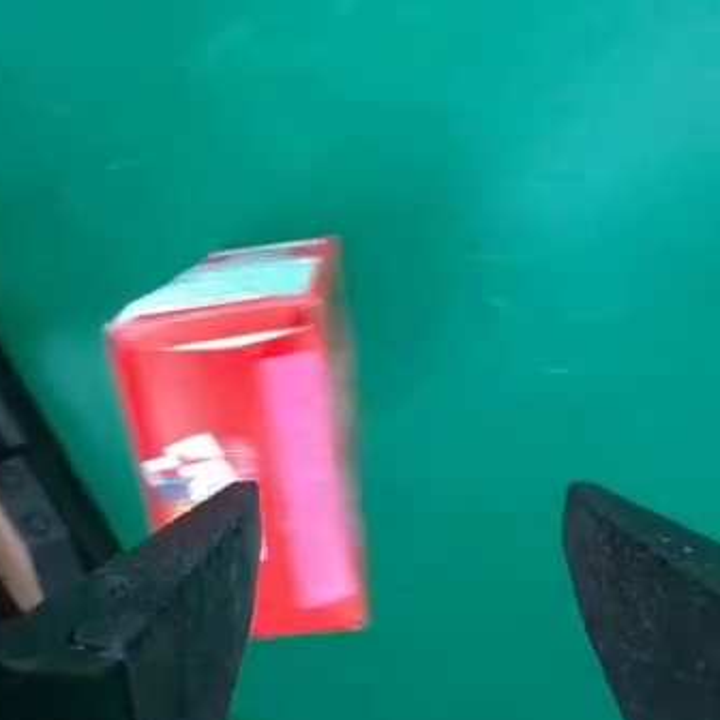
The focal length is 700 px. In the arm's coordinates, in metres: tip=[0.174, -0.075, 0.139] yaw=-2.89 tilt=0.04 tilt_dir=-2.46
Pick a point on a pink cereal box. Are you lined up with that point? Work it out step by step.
Pink cereal box: pixel (249, 438)
Where the gripper would land: (366, 312)
Gap right in the picture ≈ -0.029 m
Gap up in the picture ≈ 0.002 m
Picture right, in the arm's axes = (cos(yaw), sin(yaw)) = (cos(-2.89), sin(-2.89)) = (-0.969, -0.249)
Picture up, in the arm's axes = (-sin(yaw), cos(yaw)) = (0.249, -0.969)
Move = gap right × picture right + gap up × picture up = -0.029 × (-0.969, -0.249) + 0.002 × (0.249, -0.969) = (0.029, 0.005) m
New position = tip + move = (0.174, -0.075) + (0.029, 0.005) = (0.203, -0.070) m
Length of the move = √(0.029² + 0.005²) = 0.029 m
Lined up (within 0.02 m)? 0.029 ≥ 0.02, so no
